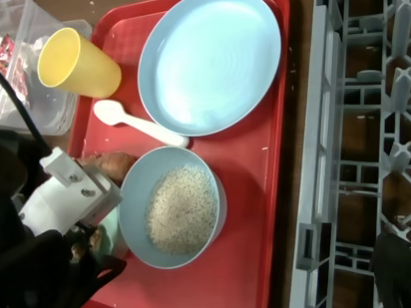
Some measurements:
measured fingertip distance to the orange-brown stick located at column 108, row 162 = 12.4 inches
